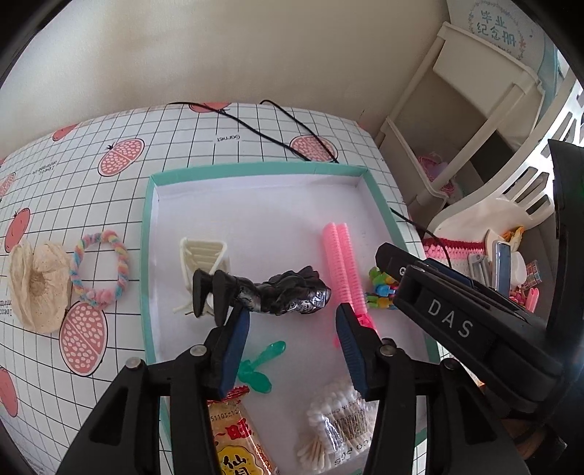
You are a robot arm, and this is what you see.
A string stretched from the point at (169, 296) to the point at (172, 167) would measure fifteen centimetres.
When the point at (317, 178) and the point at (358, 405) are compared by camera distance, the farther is the point at (317, 178).
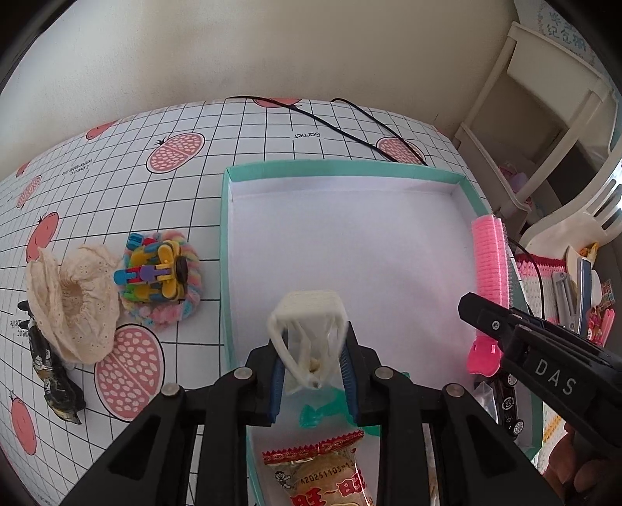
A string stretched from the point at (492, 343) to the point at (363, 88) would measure forty-one centimetres.
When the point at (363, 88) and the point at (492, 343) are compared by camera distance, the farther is the point at (363, 88).
